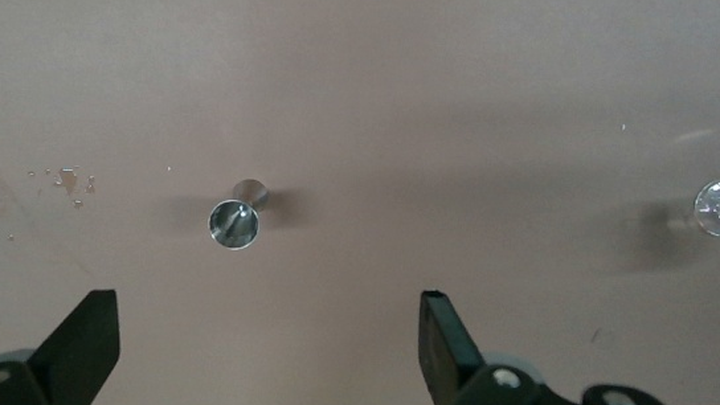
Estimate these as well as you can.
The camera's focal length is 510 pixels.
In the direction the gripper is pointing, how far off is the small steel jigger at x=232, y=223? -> 12.3 in.
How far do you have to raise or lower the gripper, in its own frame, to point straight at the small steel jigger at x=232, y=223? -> 2.1 in down.
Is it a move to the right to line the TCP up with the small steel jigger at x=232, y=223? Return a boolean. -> False
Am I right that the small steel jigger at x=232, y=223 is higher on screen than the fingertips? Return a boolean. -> True.
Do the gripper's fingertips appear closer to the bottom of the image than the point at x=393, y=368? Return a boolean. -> False.
